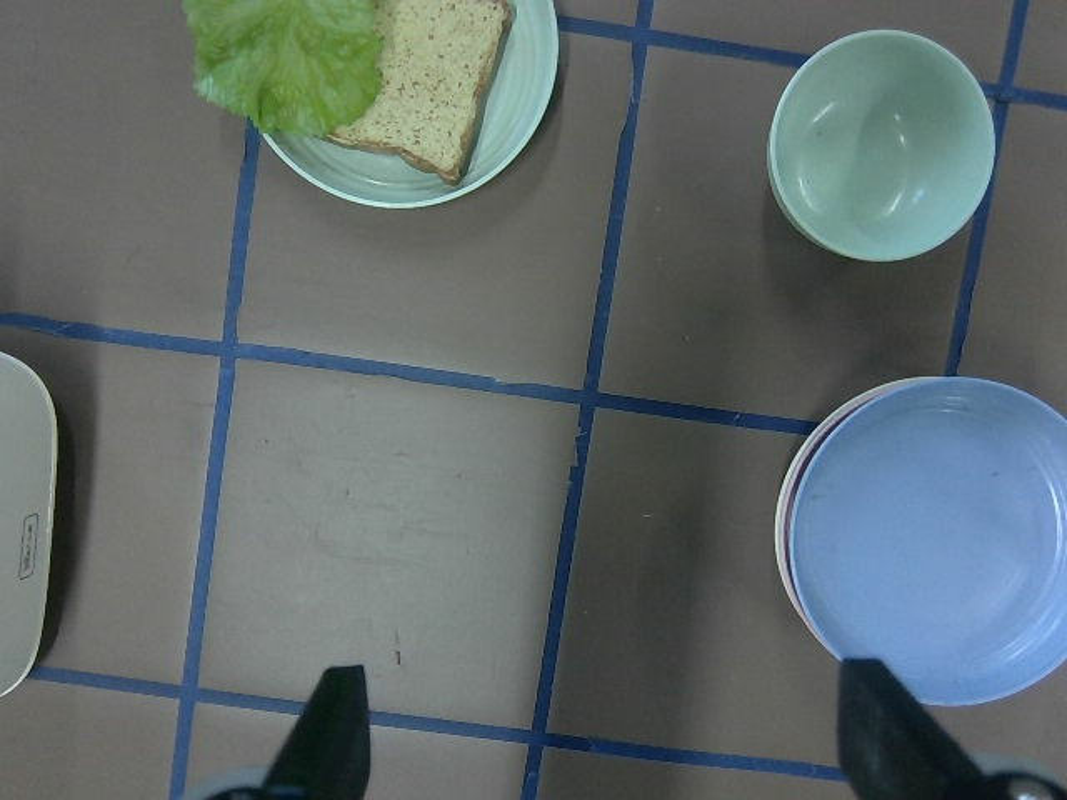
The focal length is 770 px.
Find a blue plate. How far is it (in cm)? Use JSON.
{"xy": [927, 537], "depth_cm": 52.7}
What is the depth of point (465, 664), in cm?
53.5
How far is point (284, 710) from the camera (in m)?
0.535
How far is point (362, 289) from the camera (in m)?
0.515
